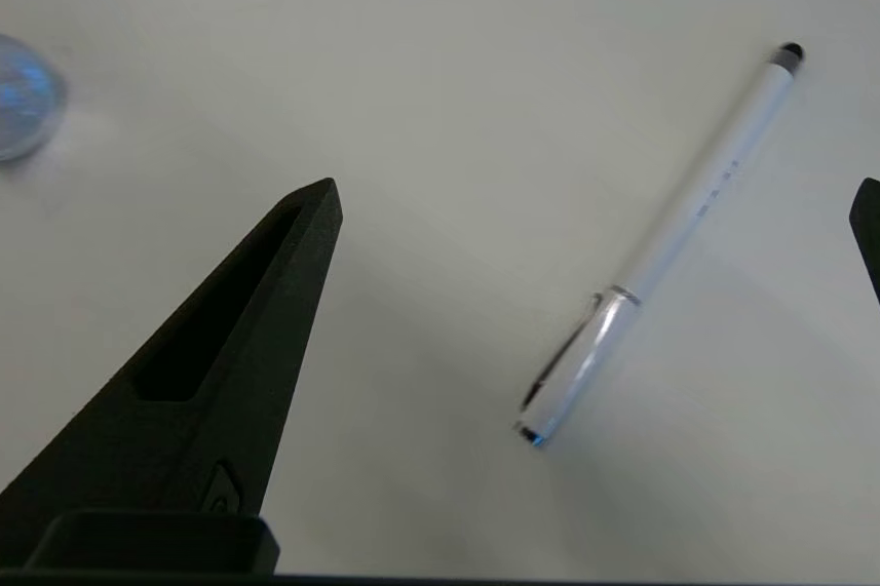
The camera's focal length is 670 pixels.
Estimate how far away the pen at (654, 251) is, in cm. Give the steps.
True span ≈ 15.7 cm
Edge pixels: (523, 436), (800, 47)
Apparent span = √((800 - 523)² + (436 - 47)²) = 478 px
Depth = focal length · true span / apparent span = 670 · 15.7 / 478 = 22.0 cm
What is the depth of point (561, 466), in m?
0.19
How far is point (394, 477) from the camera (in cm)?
18.7
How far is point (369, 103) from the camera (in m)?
0.22
